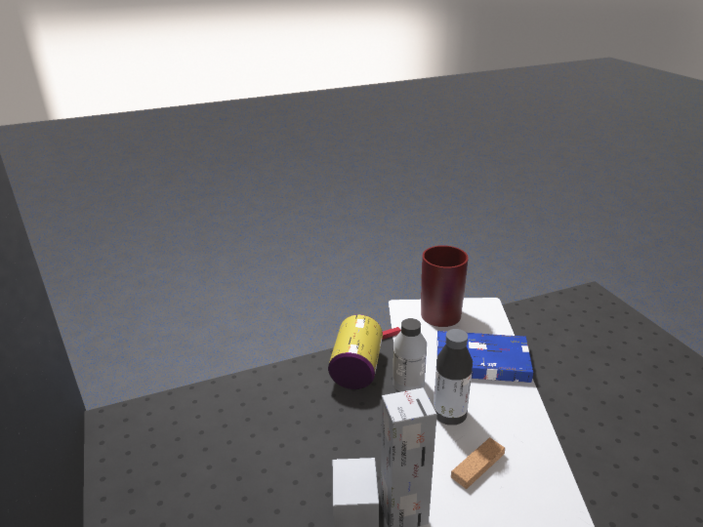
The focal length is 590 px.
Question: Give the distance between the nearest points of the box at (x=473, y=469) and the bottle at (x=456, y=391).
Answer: About 52 millimeters.

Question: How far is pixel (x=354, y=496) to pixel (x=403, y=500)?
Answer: About 60 millimeters.

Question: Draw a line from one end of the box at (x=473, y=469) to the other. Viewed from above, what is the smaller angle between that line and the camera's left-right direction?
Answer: About 43°.

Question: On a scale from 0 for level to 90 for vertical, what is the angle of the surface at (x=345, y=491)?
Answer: About 0°.

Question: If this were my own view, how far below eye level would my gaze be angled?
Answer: About 30°.

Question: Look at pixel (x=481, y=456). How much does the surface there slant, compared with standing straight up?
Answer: About 90°.

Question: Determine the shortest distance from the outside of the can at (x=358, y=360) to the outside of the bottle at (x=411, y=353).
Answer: About 26 millimeters.

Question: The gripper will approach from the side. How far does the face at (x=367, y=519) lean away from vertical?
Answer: About 0°.

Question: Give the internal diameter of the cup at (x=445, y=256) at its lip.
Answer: About 74 millimeters.

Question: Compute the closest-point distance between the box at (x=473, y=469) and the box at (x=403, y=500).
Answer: About 55 millimeters.

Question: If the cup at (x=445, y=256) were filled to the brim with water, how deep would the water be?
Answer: About 124 millimeters.

